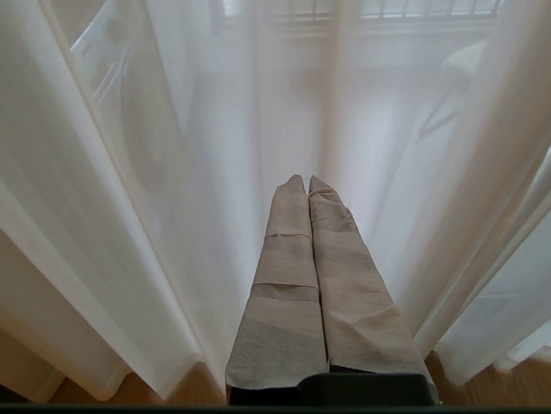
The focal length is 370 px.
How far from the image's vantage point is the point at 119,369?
1046 millimetres

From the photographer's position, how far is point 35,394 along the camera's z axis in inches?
41.14

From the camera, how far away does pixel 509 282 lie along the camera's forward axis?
0.746 metres

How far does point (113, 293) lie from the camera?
83.4 cm

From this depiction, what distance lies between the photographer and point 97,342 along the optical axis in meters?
0.926

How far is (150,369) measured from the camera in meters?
0.994

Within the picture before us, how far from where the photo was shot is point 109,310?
0.836 metres

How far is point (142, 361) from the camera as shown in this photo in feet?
3.105

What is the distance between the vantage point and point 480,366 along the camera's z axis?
0.976 meters
